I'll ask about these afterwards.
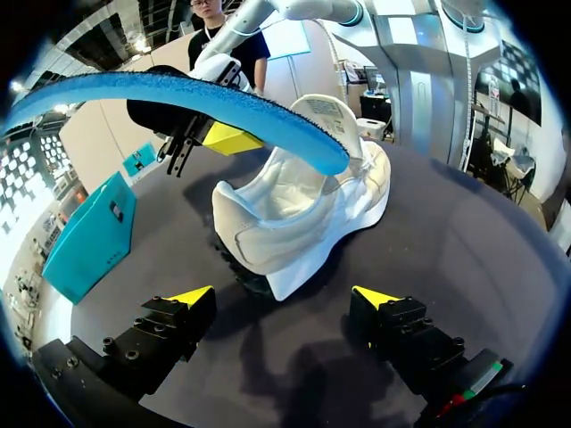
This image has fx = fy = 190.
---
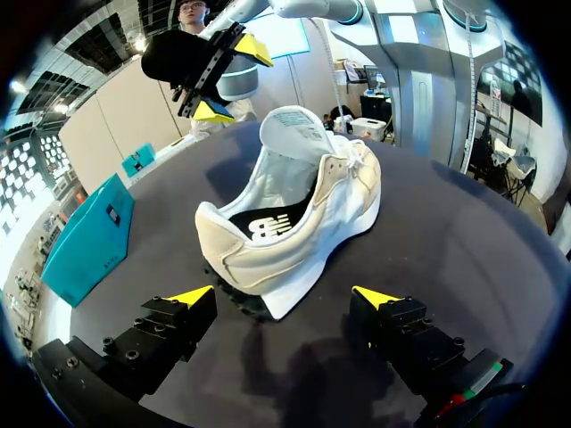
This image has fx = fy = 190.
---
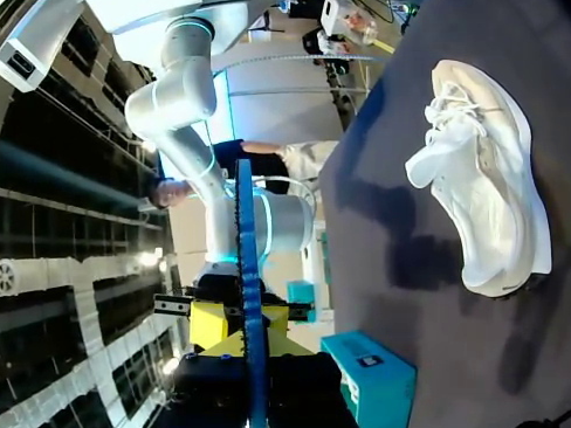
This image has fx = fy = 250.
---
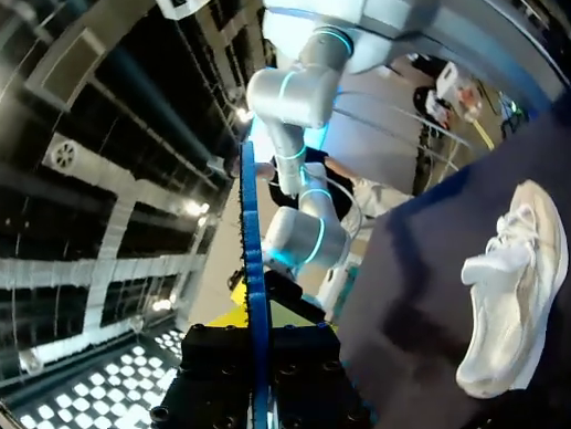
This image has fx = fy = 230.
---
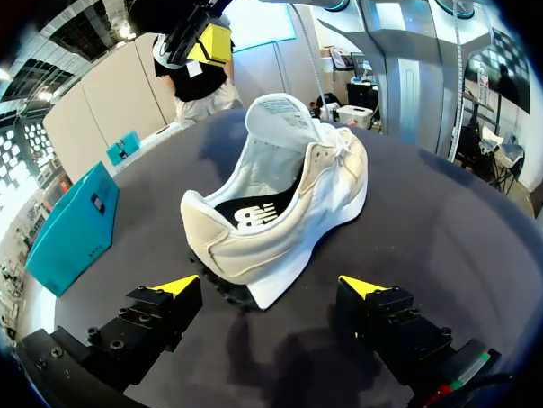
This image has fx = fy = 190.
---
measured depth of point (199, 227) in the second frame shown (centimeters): 12.7
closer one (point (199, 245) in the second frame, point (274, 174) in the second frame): point (274, 174) in the second frame
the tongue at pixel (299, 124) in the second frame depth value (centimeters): 15.9
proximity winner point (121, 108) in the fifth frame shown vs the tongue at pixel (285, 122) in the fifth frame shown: tongue at pixel (285, 122) in the fifth frame shown
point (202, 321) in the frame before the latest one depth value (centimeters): 245.2
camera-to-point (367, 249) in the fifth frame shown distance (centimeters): 19.3
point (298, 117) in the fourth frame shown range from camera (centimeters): 45.4
